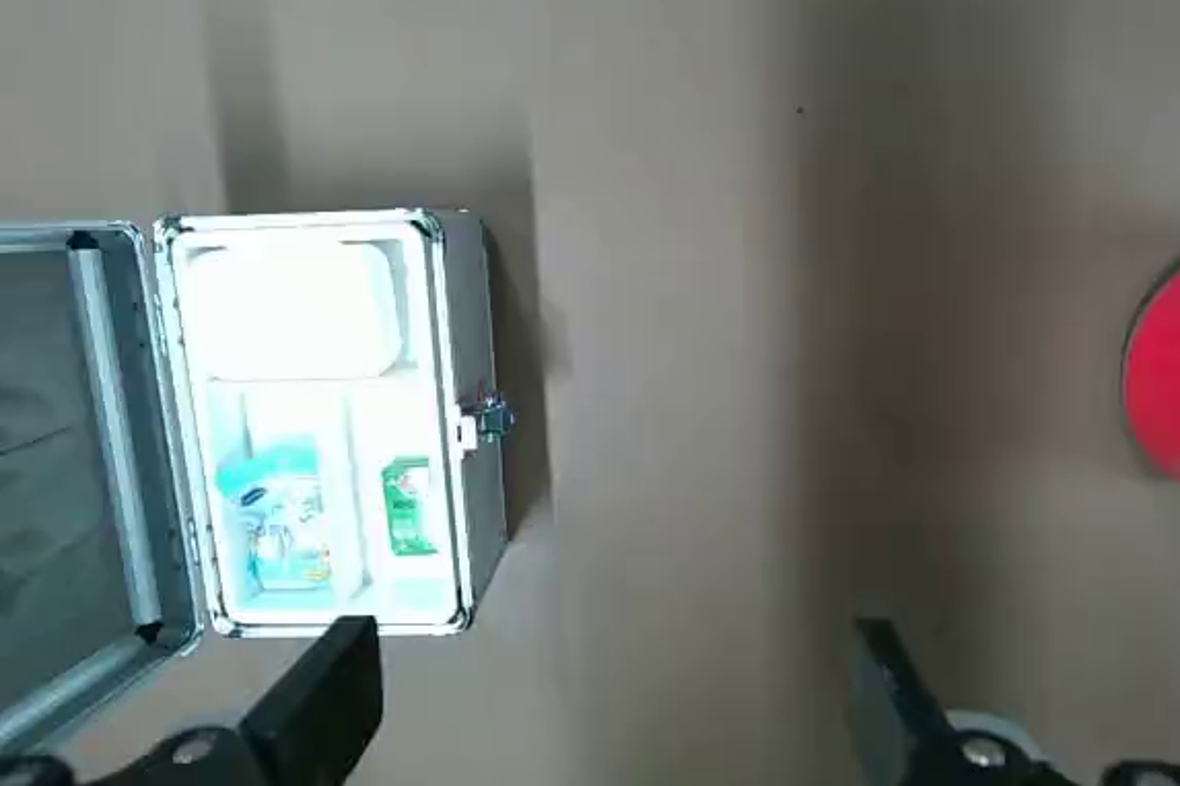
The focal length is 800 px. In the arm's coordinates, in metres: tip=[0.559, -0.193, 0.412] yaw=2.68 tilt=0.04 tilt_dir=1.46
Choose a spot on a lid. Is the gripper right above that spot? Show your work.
Lid: pixel (97, 605)
Spot straight below the gripper: (651, 344)
Gap right in the image ≈ -0.306 m
Gap up in the image ≈ -0.125 m
Image right, in the arm's axes = (cos(yaw), sin(yaw)) = (cos(2.68), sin(2.68)) = (-0.895, 0.445)
Image up, in the arm's axes = (-sin(yaw), cos(yaw)) = (-0.445, -0.895)
Move = gap right · image right + gap up · image up = -0.306 · (-0.895, 0.445) + (-0.125) · (-0.445, -0.895) = (0.329, -0.024) m
Goal = tip + move = (0.559, -0.193) + (0.329, -0.024) = (0.888, -0.217) m
Distance to move = √(0.329² + (-0.024)²) = 0.330 m
Lined up (within 0.02 m)? 0.330 ≥ 0.02, so no
